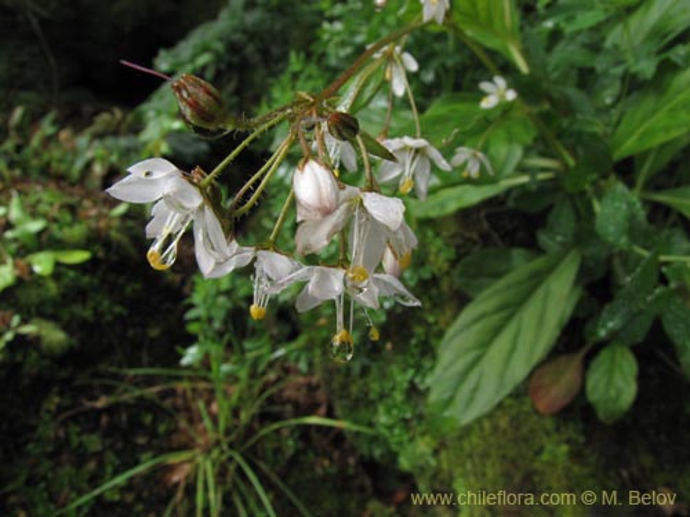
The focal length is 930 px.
Q: Would you say the green leaf located at (503,337) is wider than 40 mm?
A: No.
Q: Would you say the flower cluster is wider than 18 mm?
A: Yes.
Q: Which has the larger depth value, the flower cluster or the green leaf located at (503,337)?
A: The green leaf.
Q: how big is the white flower located at (177,217) lengthwise
A: 17 mm.
Q: Distance of the white flower located at (177,217) from the lens?
A: 117 mm.
Q: What's the span of the drooping white flower located at (338,291) along its longest direction?
A: 18 mm.
